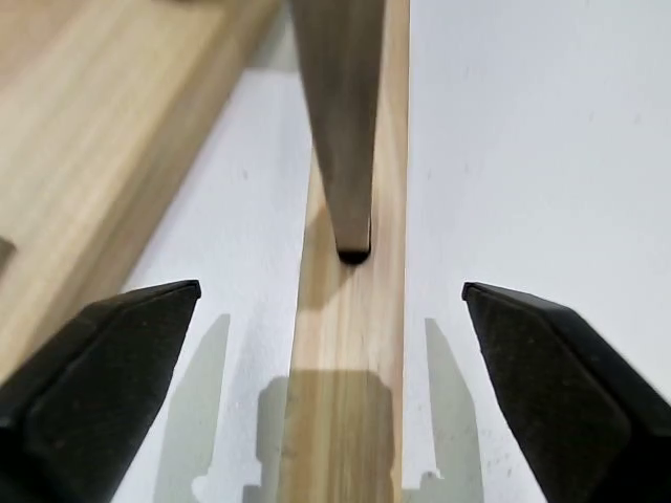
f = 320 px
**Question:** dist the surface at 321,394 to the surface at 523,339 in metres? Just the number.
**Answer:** 0.059

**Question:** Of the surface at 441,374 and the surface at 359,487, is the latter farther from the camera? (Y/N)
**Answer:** N

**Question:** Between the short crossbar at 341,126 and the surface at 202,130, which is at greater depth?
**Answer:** surface at 202,130

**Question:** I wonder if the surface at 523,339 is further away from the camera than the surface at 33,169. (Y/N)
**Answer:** N

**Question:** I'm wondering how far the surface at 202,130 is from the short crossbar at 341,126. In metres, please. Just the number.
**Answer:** 0.118

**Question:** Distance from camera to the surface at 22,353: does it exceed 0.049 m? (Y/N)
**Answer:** Y

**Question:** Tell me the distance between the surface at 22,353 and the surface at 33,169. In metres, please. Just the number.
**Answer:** 0.067

